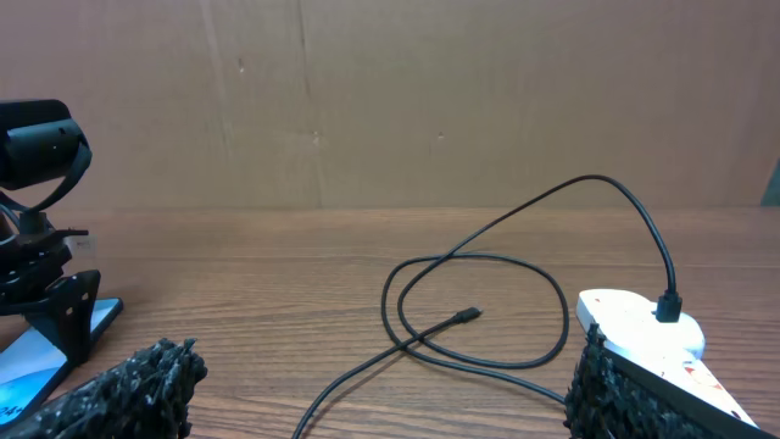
Which lies at a smaller distance from the gripper's fingertips, the small white oblong power strip at (628, 320) or the slim blue-screened phone at (26, 364)? the small white oblong power strip
Look at the black plug at (669, 304): is the slim blue-screened phone at (26, 364) to its left or its right in the photo? left
